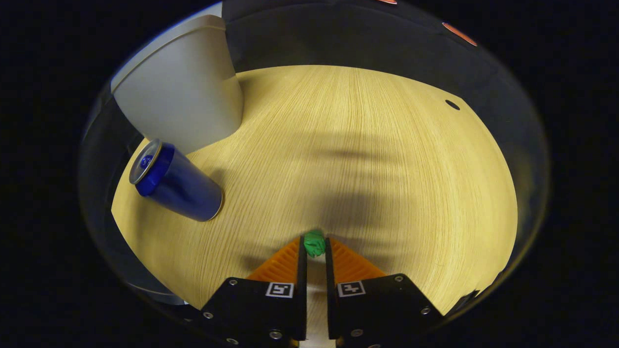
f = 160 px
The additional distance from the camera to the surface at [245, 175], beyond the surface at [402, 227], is 5 cm.
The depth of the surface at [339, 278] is 8 cm.
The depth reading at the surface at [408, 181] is 18 cm.
